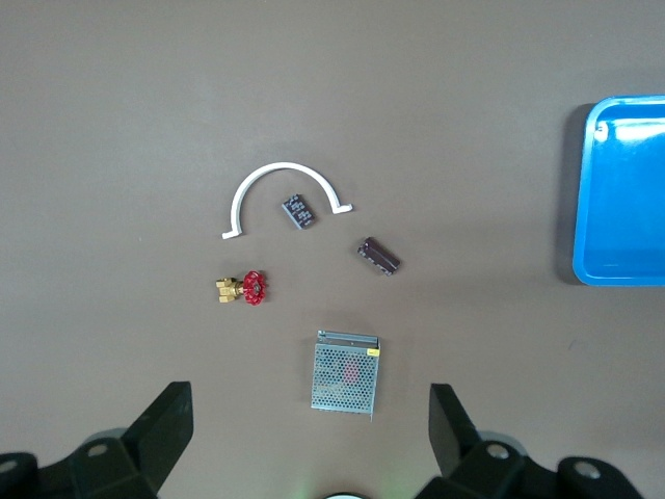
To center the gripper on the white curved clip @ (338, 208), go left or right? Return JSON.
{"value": "right"}
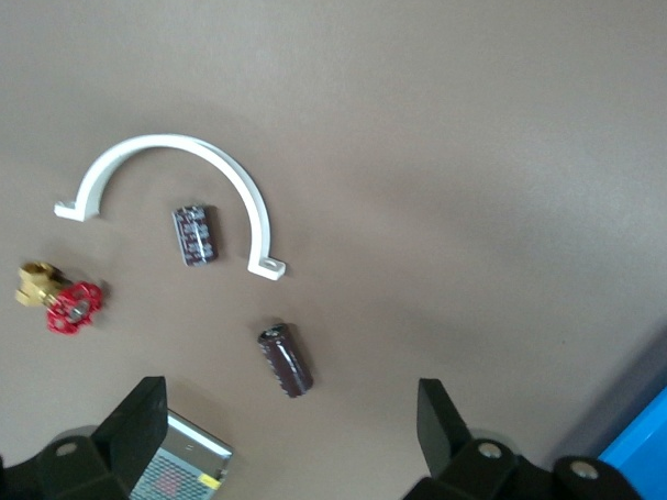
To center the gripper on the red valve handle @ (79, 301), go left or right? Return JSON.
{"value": "left"}
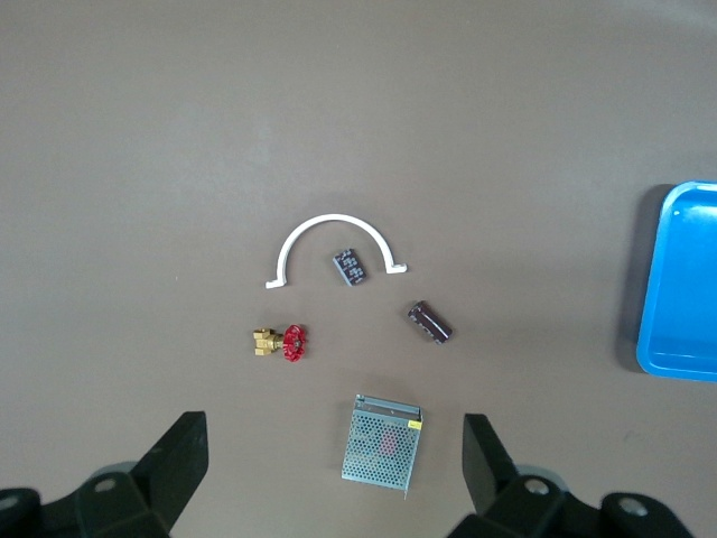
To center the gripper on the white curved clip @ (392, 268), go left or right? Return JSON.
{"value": "right"}
